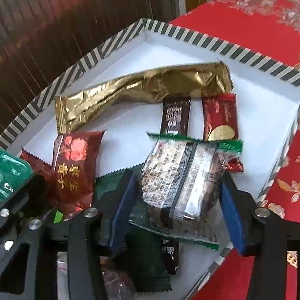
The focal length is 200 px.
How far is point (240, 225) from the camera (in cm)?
6.8
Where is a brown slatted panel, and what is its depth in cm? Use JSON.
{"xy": [17, 33], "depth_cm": 26.6}
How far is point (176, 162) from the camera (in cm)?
11.1
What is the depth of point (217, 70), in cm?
17.6
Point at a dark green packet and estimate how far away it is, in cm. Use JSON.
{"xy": [146, 269], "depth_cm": 9.9}
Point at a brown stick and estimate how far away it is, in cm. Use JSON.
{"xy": [175, 113], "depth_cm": 17.5}
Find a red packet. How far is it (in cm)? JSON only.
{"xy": [75, 162], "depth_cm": 14.3}
